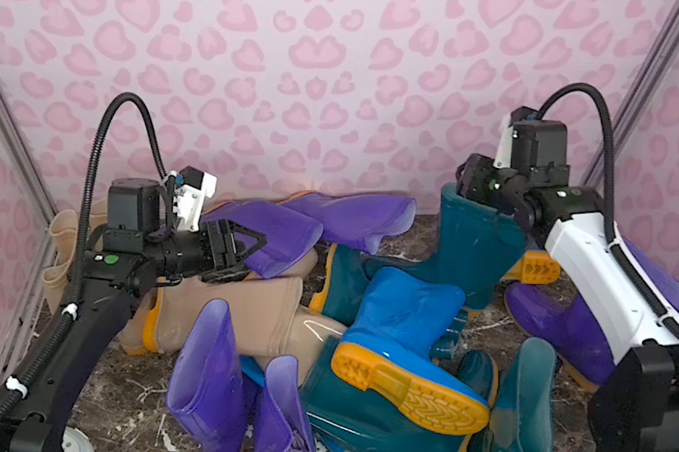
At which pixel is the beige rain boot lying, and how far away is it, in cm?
(270, 318), 94.4 cm
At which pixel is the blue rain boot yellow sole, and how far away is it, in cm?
(395, 315), 92.4 cm
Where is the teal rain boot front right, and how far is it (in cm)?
(523, 405), 65.3 cm
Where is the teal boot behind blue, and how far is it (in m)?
(345, 274), 1.043 m
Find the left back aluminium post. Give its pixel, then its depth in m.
(9, 138), 1.074 m
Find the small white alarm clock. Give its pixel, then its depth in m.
(77, 447), 0.869 m
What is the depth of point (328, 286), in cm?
102.3
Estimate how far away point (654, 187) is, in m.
1.03
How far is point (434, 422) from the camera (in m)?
0.81
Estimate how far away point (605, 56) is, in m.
0.99
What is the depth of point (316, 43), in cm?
97.7
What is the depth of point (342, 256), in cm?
106.8
